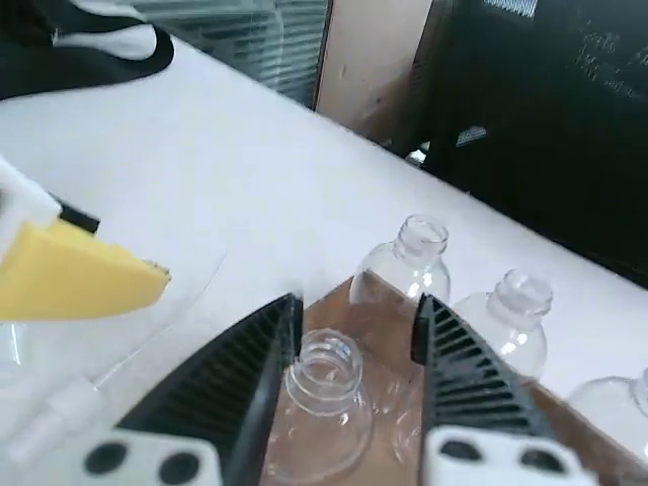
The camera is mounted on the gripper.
- Estimate how far the spot at pixel (126, 201) lies from the spot at pixel (329, 449) in the physical scene. I need it in centimeters. Use a full sentence.
- The real-world distance between the spot at pixel (329, 449) and the spot at pixel (126, 201) is approximately 22.6 cm.
- The dark panel located at (547, 91) and the spot at pixel (108, 233): distance in centimeters? Use a full sentence.
- The segment joining the dark panel located at (547, 91) and the spot at pixel (108, 233) has a length of 44.8 cm.
- Let me know the depth of the dark panel located at (547, 91). I need it in centimeters. Use a full sentence.
- The camera is separated from the dark panel located at (547, 91) by 49.0 cm.
- For this image, is the spot at pixel (545, 69) less than 20 cm away from the camera? Reply YES or NO.
- NO
- In this image, is the spot at pixel (519, 24) over 73 cm away from the camera? Reply YES or NO.
- NO
- Find the depth of the spot at pixel (314, 151). I need it in centimeters. Use a full sentence.
- The depth of the spot at pixel (314, 151) is 45.0 cm.
